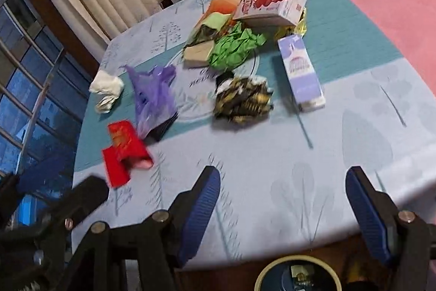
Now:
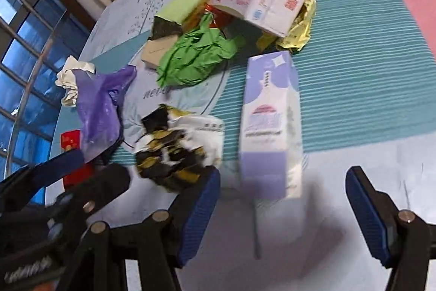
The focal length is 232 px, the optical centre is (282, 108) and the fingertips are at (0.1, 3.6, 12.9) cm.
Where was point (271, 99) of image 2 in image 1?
[298, 54]
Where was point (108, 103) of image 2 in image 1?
[166, 86]
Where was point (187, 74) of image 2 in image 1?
[232, 59]
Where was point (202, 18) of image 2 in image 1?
[234, 25]
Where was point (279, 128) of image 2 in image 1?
[308, 64]
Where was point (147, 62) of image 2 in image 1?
[190, 60]
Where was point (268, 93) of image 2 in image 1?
[295, 52]
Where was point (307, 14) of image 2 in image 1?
[304, 16]
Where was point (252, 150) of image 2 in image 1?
[296, 76]
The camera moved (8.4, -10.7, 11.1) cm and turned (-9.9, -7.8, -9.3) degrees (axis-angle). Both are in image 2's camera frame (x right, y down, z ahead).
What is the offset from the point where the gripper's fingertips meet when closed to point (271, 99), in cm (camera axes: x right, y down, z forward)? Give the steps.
Match in image 1: (298, 54)
Lens distortion: small
Without the rotation = (298, 54) rotated by (9.9, 7.8, 9.3) degrees = (345, 14)
Parallax in y = 14 - 99 = -85 px
Pixels from centre = 14 - 108 = -94 px
Depth = (focal length * move down - pixels from centre * move ahead) / parallax = (232 * (-10.7) - (-94) * 11.1) / (-85) = (-2482.4 - (-1043.4)) / (-85) = -1439 / (-85) = 16.9 cm
Right of the camera = (x - centre x) * depth / focal length = (271 - 282) * 16.9 / 232 = -0.8 cm
Down from the camera = (y - centre y) * depth / focal length = (99 - 108) * 16.9 / 232 = -0.7 cm
Offset = (right, down, depth) - fingertips = (-0.8, -0.7, 16.9) - (0.1, 3.6, 12.9) = (-0.9, -4.3, 4.0) cm
Between the fingers? no
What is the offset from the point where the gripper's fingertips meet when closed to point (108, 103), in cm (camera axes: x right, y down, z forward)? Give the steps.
Match in image 1: (166, 86)
Lens distortion: too large to triangulate
Estimated depth: about 21.4 cm
Right of the camera: about -20.3 cm
Down from the camera: about -0.6 cm
Offset = (right, down, depth) - fingertips = (-20.3, -0.6, 21.4) - (0.1, 3.6, 12.9) = (-20.4, -4.2, 8.5) cm
Between the fingers? no
